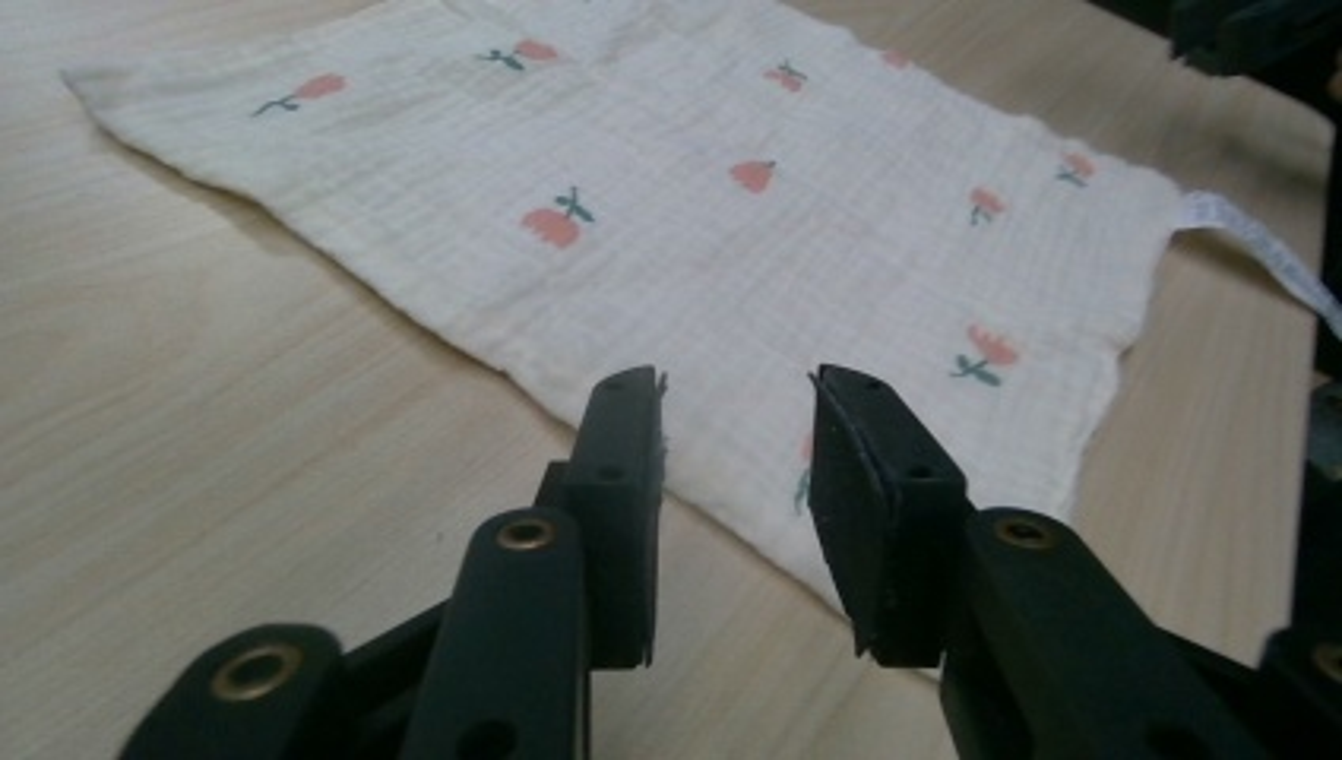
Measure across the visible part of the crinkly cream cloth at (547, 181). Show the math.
True span ≈ 29.6 cm
Endpoints: (250, 45), (1090, 430)
Apparent span = √((1090 - 250)² + (430 - 45)²) = 924 px
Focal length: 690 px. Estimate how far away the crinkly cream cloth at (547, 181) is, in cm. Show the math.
Distance = focal length · true span / apparent span = 690 · 29.6 / 924 = 22.1 cm
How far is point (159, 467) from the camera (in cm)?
13.6
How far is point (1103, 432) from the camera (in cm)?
20.3
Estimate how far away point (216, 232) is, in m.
0.18
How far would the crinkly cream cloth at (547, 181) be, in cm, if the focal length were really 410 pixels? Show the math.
Distance = focal length · true span / apparent span = 410 · 29.6 / 924 = 13.1 cm
